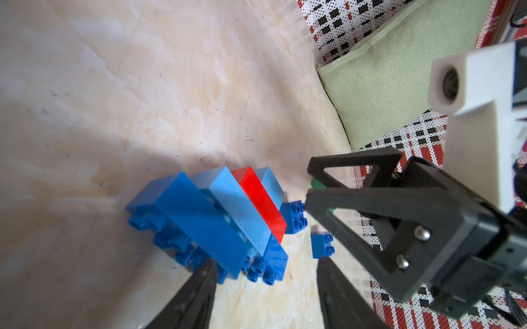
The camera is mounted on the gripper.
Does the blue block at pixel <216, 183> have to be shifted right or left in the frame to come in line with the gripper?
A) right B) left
A

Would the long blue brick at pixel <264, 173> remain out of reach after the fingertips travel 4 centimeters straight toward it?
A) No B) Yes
B

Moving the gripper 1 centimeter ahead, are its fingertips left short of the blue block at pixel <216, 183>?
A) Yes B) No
A

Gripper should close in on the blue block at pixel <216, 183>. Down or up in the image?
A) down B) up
B

